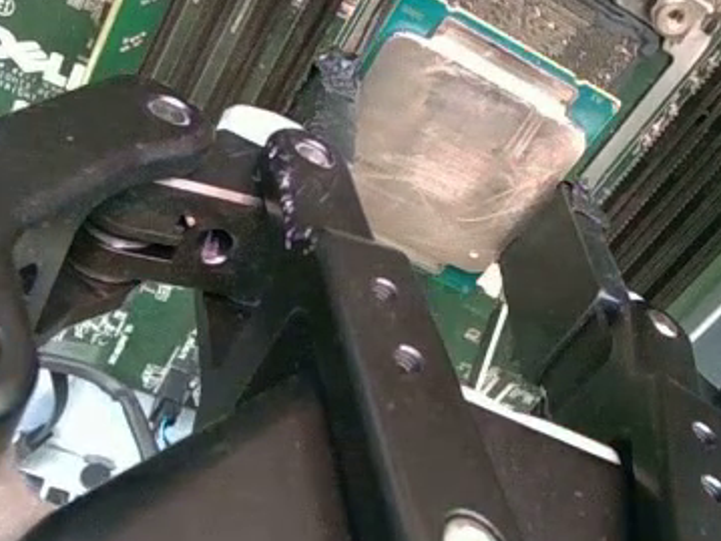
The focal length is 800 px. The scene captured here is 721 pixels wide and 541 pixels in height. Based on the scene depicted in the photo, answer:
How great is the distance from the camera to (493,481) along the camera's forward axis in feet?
0.23

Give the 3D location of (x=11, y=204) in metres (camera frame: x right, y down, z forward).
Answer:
(-0.033, -0.006, 0.076)

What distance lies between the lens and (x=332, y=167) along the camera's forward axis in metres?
0.11

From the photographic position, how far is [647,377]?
0.10m

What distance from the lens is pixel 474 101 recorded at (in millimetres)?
136

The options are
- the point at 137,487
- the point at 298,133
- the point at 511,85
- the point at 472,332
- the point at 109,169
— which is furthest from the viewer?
the point at 472,332

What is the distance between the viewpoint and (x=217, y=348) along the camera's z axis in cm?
10.5

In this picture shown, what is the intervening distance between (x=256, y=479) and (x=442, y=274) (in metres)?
0.10

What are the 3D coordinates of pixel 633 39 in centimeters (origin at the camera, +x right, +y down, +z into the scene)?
(6.4, -5.4, 18.0)

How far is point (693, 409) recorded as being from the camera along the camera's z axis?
0.322 feet

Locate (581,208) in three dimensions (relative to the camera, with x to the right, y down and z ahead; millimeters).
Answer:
(40, -11, 143)

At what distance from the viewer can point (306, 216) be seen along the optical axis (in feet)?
0.33

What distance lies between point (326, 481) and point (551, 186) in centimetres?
9.2

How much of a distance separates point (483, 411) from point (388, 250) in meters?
0.02

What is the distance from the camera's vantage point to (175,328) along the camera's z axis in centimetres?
24.0

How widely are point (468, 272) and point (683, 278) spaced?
3.74 inches

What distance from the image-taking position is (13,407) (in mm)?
62

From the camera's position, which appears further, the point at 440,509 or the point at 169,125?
the point at 169,125

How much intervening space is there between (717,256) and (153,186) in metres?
0.18

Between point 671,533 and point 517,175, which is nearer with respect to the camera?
point 671,533

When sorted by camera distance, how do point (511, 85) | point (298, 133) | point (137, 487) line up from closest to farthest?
point (137, 487)
point (298, 133)
point (511, 85)

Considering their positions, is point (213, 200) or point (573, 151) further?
point (573, 151)
